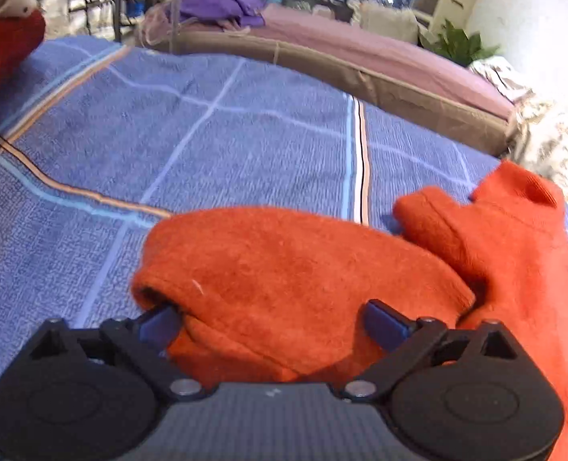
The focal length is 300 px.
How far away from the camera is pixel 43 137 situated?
0.626 feet

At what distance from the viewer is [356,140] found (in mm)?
300

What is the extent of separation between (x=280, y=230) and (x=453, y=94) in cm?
83.8

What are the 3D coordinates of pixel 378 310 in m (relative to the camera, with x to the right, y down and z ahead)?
(0.042, 0.035, 0.125)

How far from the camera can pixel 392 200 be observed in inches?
9.72

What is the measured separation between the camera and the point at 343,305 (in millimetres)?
140

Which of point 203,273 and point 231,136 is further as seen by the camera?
point 231,136

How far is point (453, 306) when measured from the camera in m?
0.16

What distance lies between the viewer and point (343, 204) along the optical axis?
0.23m

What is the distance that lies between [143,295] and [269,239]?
2.61 inches

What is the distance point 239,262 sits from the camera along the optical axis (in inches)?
5.31

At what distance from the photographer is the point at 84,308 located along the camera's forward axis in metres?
0.14

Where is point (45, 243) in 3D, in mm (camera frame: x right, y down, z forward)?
(-160, 9, 155)

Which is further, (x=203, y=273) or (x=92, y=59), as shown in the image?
(x=92, y=59)

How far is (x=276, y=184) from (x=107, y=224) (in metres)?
0.13

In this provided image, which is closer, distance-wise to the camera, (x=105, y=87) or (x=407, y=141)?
(x=105, y=87)

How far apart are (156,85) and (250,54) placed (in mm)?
420

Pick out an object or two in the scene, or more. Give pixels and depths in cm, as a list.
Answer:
- purple garment (213,5): 60.5 cm
- blue plaid bed cover (189,131): 25.7 cm
